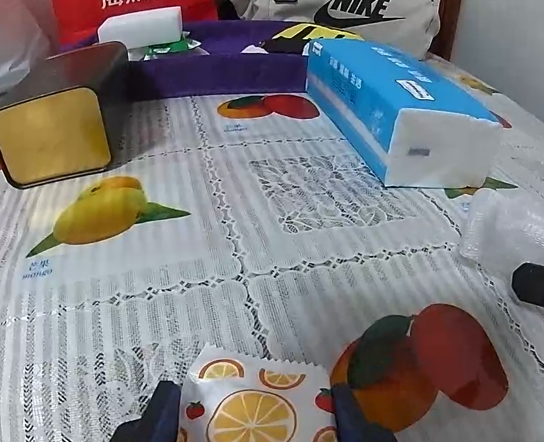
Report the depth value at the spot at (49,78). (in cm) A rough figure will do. ~20cm
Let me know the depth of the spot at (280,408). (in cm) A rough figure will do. ~11cm
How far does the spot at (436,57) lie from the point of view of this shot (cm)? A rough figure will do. ~60cm
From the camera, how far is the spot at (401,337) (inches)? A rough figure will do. ~5in
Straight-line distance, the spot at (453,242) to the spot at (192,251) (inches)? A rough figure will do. ~5in
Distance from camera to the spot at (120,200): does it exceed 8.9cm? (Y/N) Y
